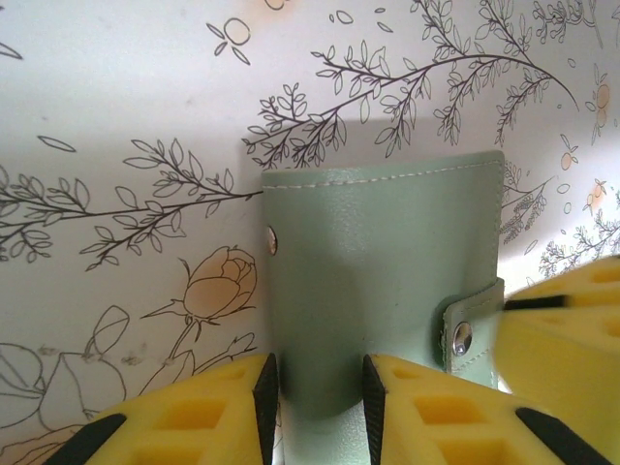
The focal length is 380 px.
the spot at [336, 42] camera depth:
0.097 metres
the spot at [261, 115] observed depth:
0.089 metres
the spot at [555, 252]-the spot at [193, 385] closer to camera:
The spot at [193, 385]
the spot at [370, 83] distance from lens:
0.105 metres
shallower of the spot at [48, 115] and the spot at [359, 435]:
The spot at [48, 115]
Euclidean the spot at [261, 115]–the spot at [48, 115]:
0.042 metres
